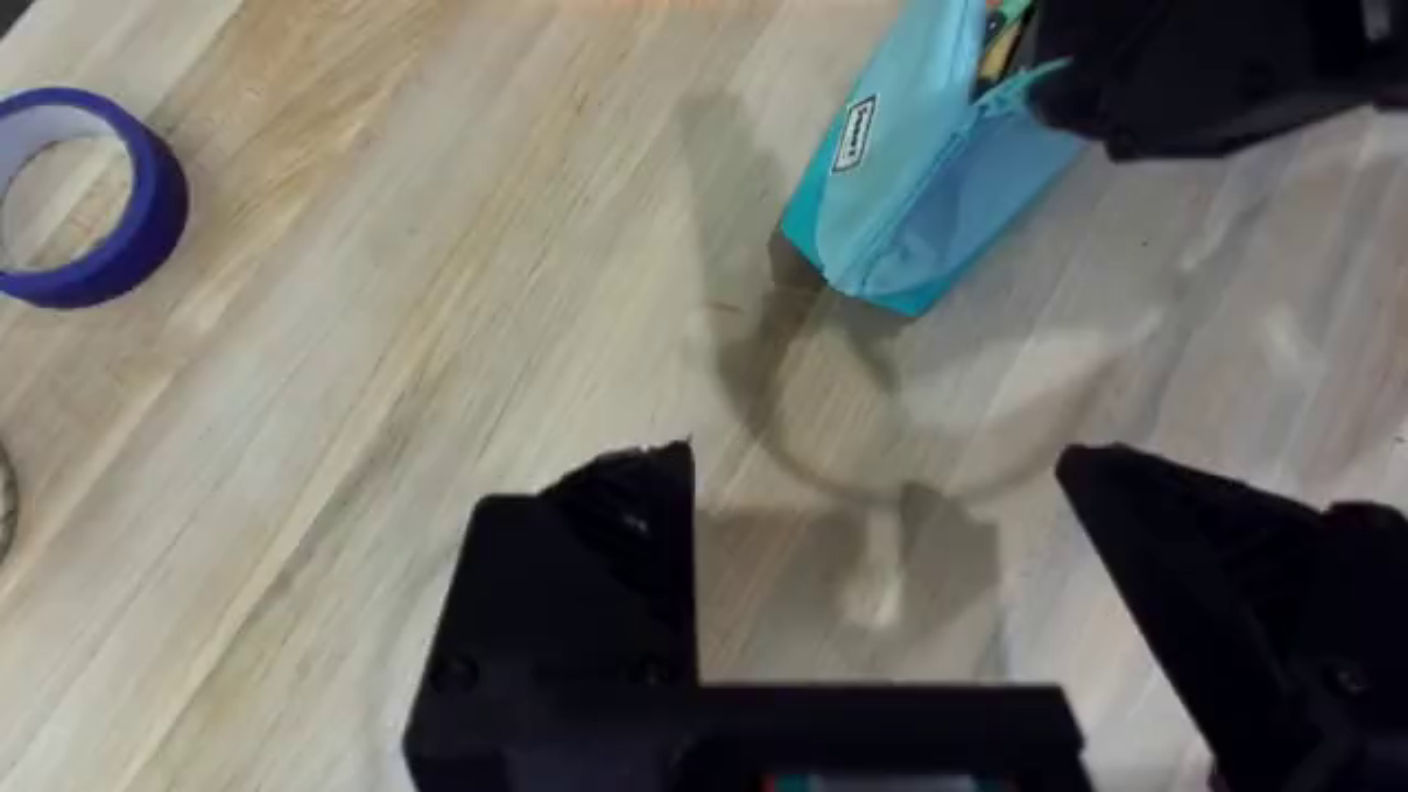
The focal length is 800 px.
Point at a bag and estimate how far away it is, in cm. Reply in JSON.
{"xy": [936, 161], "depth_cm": 28.3}
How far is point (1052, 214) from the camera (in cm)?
37.6
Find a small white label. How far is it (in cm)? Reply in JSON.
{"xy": [852, 144], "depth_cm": 33.6}
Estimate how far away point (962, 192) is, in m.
0.310
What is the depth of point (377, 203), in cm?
37.5
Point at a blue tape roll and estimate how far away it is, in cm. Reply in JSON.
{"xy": [51, 117], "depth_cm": 36.3}
